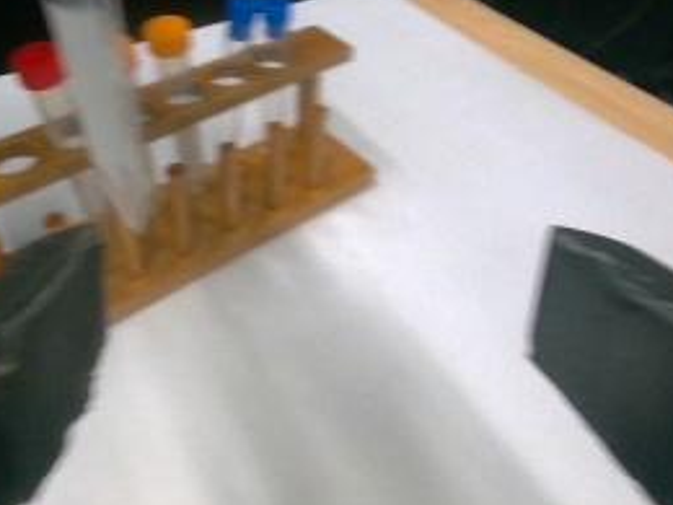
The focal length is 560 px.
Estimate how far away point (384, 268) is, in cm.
32.0
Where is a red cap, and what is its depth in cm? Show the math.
Pixel: (32, 58)
Edge pixels: (28, 45), (43, 90)
Size in the image = sqrt((43 - 28)^2 + (90 - 45)^2) = 47 px
Real size ≈ 1.9 cm
Depth = focal length * real size / size in the image = 560 * 1.9 / 47 = 22.6 cm
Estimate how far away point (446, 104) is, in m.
0.43
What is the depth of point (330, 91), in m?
0.45
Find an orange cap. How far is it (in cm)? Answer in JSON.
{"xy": [166, 29], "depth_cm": 25.7}
